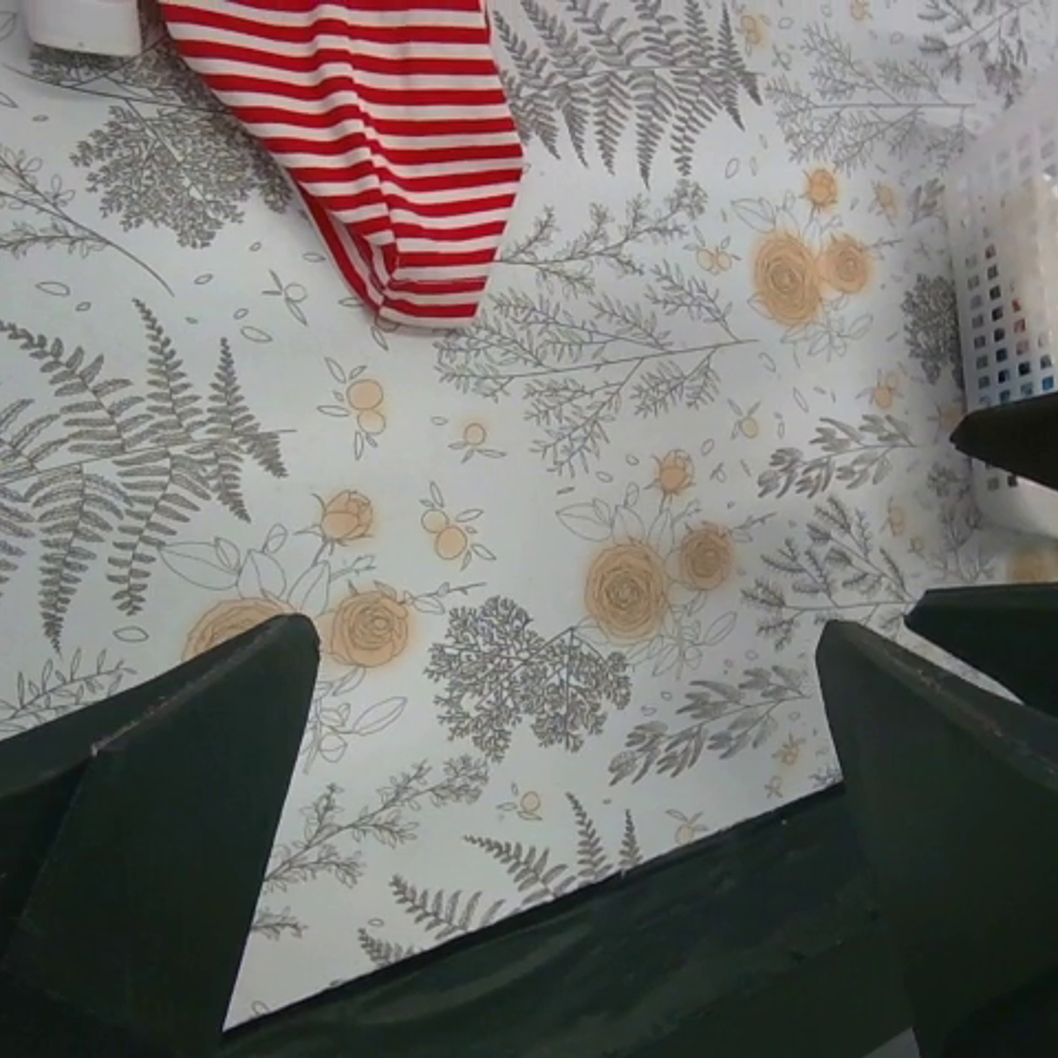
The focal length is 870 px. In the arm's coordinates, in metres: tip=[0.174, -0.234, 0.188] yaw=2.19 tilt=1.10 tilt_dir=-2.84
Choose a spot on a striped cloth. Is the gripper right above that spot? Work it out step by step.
Striped cloth: at (373, 98)
Where the gripper would land: (316, 646)
Gap right in the image: about 0.002 m
Gap up in the image: about 0.180 m
Image right, in the arm's axes = (cos(yaw), sin(yaw)) = (cos(2.19), sin(2.19)) = (-0.580, 0.814)
Image up, in the arm's axes = (-sin(yaw), cos(yaw)) = (-0.814, -0.580)
Move = gap right * image right + gap up * image up = 0.002 * (-0.580, 0.814) + 0.180 * (-0.814, -0.580) = (-0.148, -0.103) m
Target = tip + move = (0.174, -0.234) + (-0.148, -0.103) = (0.026, -0.337) m
Distance to move = sqrt((-0.148)^2 + (-0.103)^2) = 0.180 m
Lined up (within 0.02 m)? 0.180 >= 0.02, so no
